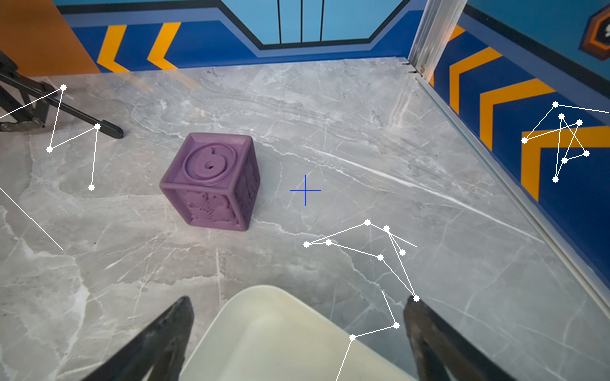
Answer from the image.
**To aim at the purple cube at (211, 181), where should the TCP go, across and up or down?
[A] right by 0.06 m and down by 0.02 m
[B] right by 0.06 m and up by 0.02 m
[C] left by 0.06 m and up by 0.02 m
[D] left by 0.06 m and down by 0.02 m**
C

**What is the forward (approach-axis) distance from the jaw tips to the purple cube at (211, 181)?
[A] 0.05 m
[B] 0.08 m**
B

